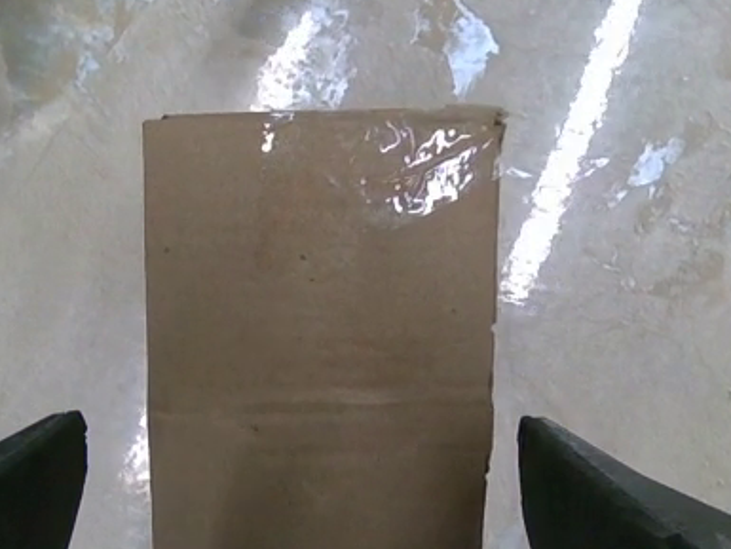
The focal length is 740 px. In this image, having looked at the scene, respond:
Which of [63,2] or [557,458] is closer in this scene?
[557,458]

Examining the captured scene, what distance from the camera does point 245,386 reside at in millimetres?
128

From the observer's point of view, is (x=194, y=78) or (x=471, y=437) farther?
(x=194, y=78)

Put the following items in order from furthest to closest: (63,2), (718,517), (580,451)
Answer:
(63,2), (580,451), (718,517)

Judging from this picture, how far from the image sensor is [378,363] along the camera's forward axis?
13.0 cm

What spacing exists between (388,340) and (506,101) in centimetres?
13.4

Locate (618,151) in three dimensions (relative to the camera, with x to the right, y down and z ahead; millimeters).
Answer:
(81, -39, 241)

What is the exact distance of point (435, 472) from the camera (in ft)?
0.438

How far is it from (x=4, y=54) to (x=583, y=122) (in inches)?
7.28

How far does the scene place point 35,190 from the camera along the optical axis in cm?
23.5

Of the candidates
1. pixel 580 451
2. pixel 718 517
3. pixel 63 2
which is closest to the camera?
pixel 718 517

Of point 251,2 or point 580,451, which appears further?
point 251,2

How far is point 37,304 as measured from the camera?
0.238 meters

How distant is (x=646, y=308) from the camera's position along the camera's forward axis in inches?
9.67

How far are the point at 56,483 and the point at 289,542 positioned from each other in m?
0.043

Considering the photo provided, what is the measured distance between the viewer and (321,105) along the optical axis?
0.237 metres

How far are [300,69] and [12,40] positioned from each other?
0.092 metres

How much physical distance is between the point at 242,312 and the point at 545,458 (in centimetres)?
5.9

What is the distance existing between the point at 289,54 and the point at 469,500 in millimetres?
155

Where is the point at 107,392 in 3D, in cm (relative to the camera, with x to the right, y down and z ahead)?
(-8.6, 3.9, 24.1)

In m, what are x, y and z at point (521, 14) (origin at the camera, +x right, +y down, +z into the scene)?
(0.049, -0.081, 0.237)

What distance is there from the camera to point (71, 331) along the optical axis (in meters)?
0.239

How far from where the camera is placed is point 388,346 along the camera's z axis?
130 millimetres
